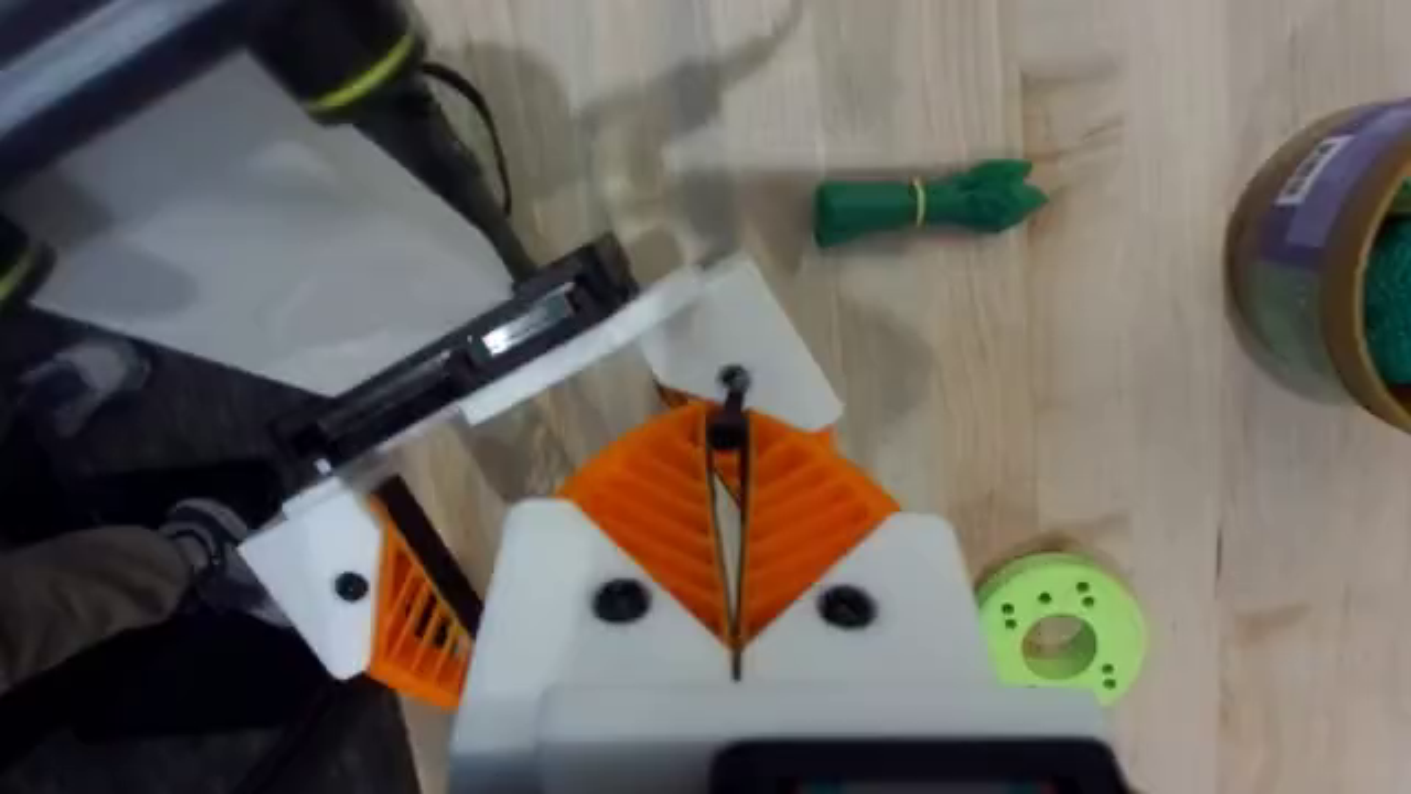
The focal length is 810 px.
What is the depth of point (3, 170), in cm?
9.8
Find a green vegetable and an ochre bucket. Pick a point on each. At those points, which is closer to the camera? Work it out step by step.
Green vegetable: at (927, 204), depth: about 36.1 cm
Ochre bucket: at (1345, 263), depth: about 28.8 cm
Comparison: 28.8 < 36.1
Answer: ochre bucket
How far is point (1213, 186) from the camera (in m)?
0.37
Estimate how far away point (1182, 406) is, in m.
0.40
